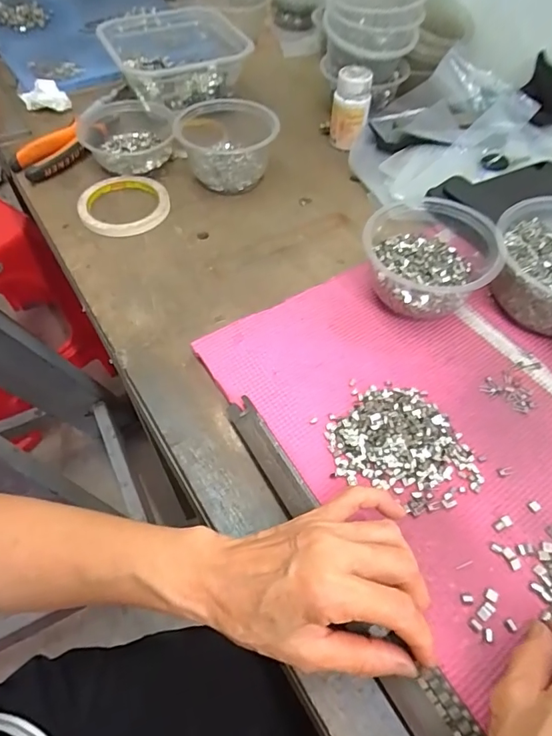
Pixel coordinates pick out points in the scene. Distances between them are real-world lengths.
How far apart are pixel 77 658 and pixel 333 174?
1.939ft

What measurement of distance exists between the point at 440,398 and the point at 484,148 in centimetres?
38.0

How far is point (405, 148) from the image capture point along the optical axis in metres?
0.579

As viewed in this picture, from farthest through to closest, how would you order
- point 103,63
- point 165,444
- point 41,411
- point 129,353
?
point 41,411 → point 103,63 → point 129,353 → point 165,444

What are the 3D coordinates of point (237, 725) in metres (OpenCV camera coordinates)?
(-0.033, 0.307, 0.403)

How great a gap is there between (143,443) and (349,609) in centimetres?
96.9

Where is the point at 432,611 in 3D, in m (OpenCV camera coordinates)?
(0.098, 0.152, 0.292)

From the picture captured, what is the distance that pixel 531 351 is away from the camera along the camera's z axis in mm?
408

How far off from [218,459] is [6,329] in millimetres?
532

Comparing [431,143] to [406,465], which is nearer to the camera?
[406,465]

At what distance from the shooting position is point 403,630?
0.789 ft

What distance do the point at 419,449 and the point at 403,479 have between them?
26 mm

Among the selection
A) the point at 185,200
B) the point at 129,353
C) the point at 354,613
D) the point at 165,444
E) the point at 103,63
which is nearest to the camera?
the point at 354,613

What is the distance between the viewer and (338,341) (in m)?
0.411

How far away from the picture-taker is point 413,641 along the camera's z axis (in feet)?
0.806

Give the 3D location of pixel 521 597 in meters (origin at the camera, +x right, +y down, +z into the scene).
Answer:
(0.153, 0.144, 0.294)

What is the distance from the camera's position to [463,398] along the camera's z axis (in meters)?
0.380

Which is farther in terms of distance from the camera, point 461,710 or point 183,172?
point 183,172

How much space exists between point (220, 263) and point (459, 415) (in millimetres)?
274

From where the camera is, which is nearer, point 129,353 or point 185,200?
point 129,353

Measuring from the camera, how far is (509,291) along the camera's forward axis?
1.342ft

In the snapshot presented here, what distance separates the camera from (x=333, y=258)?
19.00 inches

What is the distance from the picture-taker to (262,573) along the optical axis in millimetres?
257
